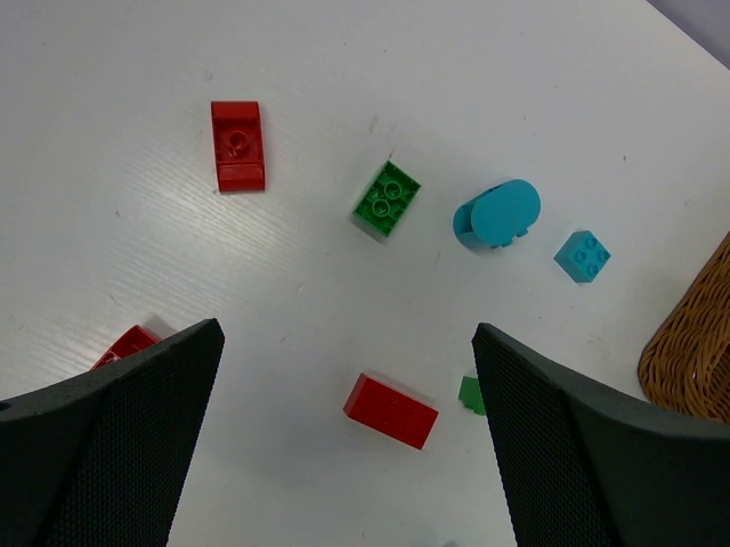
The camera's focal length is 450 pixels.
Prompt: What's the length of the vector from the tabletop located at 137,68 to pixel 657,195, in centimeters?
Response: 44.1 centimeters

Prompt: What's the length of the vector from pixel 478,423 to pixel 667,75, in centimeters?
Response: 36.2 centimeters

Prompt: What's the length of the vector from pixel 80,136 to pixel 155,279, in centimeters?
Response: 10.5 centimeters

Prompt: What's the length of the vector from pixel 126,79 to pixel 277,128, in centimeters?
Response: 10.4 centimeters

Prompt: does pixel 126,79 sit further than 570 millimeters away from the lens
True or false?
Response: False

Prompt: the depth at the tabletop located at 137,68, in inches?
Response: 11.8 inches

